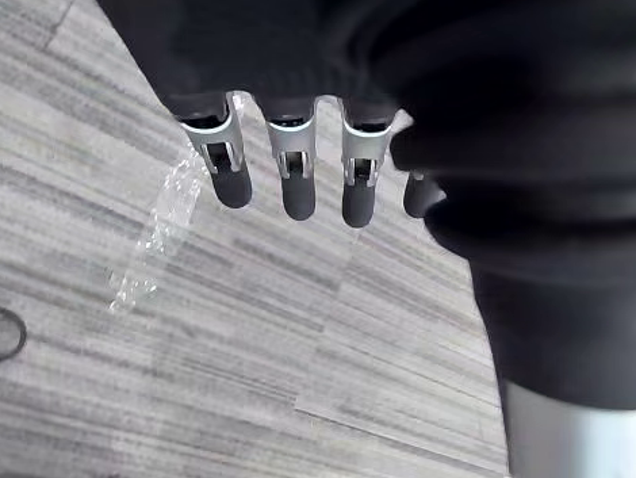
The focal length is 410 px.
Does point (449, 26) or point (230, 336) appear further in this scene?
point (230, 336)

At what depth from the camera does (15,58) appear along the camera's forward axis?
48.6 cm

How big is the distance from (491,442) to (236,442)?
48.9 centimetres

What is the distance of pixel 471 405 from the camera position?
2.360ft

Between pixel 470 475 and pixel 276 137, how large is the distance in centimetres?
78.5

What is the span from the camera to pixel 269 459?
568mm

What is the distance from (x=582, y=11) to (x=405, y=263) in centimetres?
64.6

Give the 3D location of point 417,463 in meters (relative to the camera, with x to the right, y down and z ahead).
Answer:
(0.170, 0.384, 0.666)

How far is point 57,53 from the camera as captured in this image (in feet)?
1.638

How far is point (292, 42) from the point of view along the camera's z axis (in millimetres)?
79

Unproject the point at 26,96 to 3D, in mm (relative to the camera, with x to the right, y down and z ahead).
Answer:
(-326, -158, 487)

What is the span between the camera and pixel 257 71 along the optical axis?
0.297 feet

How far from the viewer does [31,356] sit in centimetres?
47.5

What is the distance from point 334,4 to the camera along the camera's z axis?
0.063 m

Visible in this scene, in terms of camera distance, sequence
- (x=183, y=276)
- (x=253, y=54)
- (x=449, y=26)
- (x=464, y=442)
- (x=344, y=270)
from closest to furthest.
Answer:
(x=449, y=26), (x=253, y=54), (x=183, y=276), (x=344, y=270), (x=464, y=442)

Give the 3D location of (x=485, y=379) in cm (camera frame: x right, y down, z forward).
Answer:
(31.5, 26.6, 73.5)

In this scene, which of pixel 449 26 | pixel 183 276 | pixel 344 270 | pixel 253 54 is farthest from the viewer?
pixel 344 270

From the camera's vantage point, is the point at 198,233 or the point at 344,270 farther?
the point at 344,270

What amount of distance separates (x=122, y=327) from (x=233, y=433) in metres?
0.204

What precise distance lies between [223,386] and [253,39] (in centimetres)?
53.3

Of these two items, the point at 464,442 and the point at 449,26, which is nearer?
the point at 449,26

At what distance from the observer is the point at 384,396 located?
646mm

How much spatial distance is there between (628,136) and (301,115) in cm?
11.0
